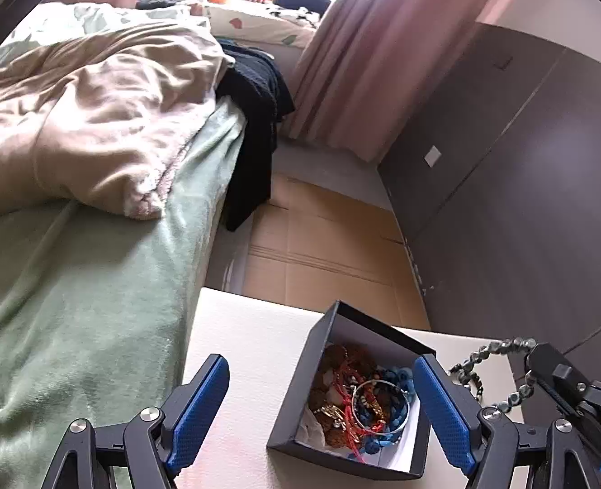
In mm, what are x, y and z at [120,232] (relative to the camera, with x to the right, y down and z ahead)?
(-185, -18, 244)

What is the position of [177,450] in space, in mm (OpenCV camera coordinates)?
(-37, 57, 57)

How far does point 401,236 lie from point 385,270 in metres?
0.296

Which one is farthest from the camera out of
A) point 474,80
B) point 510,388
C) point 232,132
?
point 474,80

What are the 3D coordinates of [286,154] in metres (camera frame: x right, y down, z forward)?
(-0.077, -0.477, 1.414)

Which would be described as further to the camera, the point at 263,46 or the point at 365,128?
the point at 365,128

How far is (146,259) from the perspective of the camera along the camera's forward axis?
0.242 metres

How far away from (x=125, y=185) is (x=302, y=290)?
690 mm

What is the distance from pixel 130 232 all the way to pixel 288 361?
203 mm

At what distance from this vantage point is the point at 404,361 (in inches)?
8.78

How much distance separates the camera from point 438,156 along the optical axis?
1149mm

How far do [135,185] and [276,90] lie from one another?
33.70 inches

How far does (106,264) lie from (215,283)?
0.577 metres

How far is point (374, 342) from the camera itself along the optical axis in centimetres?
22.5

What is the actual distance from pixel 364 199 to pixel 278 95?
0.689 m

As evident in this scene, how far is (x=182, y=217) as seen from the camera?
0.300 meters

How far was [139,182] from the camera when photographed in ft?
0.804

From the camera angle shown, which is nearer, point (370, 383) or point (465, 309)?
point (370, 383)

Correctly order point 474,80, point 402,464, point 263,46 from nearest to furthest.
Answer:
point 402,464, point 474,80, point 263,46

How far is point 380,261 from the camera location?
1102 millimetres

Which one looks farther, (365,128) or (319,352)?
(365,128)

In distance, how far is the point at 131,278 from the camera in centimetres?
22.0

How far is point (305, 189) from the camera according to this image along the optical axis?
1251 millimetres
